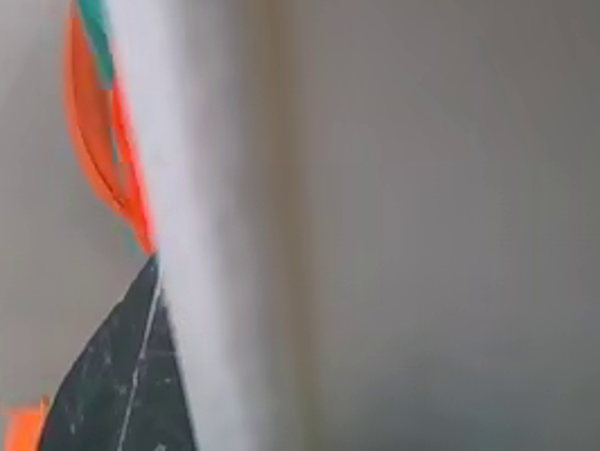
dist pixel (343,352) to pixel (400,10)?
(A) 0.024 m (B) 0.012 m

A

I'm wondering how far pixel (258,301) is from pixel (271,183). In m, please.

0.008 m

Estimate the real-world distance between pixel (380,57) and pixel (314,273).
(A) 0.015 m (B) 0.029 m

A

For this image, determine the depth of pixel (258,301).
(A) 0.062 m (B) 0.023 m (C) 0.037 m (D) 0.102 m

A

